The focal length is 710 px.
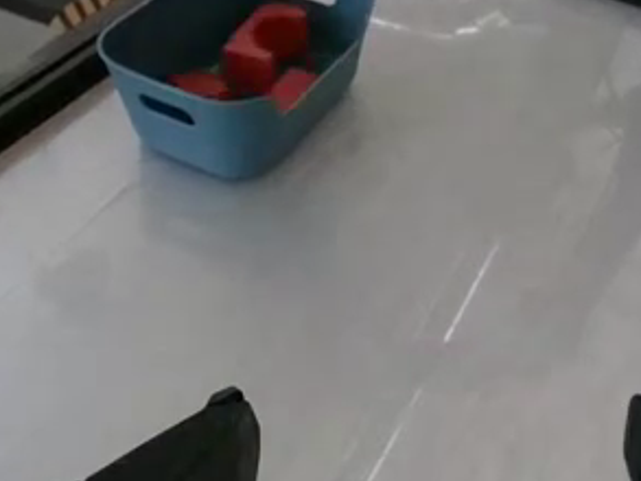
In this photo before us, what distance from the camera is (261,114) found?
1.225 ft

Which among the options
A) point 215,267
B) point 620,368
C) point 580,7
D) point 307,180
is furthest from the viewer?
point 580,7

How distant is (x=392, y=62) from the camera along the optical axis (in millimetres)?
495

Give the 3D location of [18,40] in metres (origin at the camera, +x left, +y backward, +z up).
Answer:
(0.823, -2.070, 0.545)

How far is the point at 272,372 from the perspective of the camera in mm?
325

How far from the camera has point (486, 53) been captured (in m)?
0.504

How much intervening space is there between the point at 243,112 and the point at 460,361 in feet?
0.537

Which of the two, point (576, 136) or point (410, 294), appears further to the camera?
point (576, 136)

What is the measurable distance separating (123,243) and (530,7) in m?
0.364

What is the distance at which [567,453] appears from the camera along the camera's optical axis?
0.296 metres

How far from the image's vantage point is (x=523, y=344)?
1.101ft

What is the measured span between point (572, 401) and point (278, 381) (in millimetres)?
135

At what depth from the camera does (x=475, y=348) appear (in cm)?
33.4

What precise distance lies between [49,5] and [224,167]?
201.0cm

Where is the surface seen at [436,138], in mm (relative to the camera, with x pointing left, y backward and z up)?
(-73, -441, 62)

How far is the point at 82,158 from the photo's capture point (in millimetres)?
423

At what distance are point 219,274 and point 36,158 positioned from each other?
140 millimetres

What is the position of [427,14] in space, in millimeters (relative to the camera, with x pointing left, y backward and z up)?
(-81, -539, 168)

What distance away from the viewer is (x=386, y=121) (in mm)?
450

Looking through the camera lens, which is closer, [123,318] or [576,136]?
[123,318]

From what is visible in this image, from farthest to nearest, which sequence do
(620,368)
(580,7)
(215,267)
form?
(580,7) > (215,267) > (620,368)

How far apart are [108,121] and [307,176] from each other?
12.9cm
